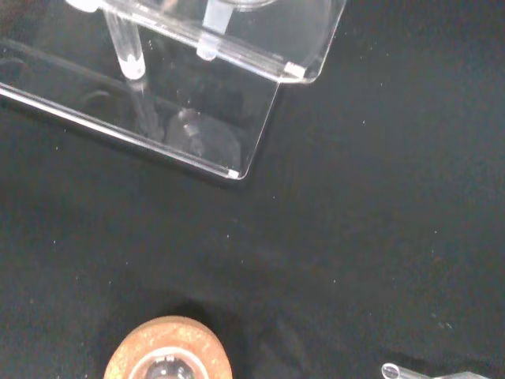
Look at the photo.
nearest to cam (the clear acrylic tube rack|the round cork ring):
round cork ring
